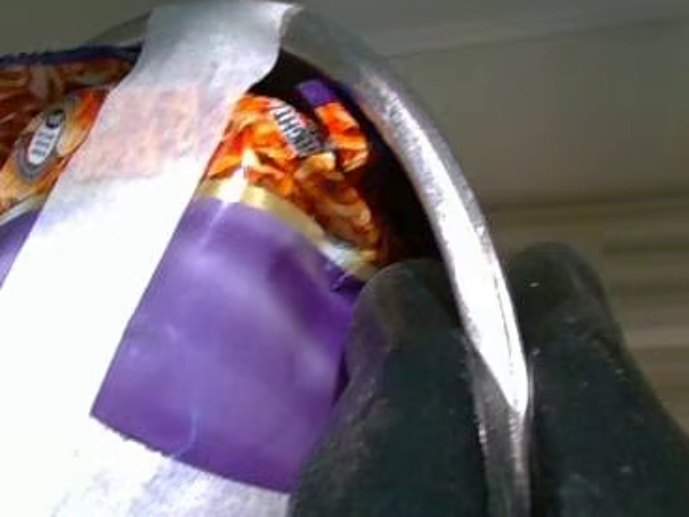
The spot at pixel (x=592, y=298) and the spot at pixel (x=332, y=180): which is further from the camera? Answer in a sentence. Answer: The spot at pixel (x=332, y=180) is deeper.
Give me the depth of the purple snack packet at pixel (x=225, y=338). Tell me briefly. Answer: Estimated at 9.6 cm.
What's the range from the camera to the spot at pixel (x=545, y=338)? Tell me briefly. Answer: Around 7.3 cm.
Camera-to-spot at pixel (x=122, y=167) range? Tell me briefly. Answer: Depth: 10.3 cm.
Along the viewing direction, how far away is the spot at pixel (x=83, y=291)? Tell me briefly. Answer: 9.8 cm from the camera.
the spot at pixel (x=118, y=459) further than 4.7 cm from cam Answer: Yes.
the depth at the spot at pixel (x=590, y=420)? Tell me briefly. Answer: Somewhere near 6.2 cm.
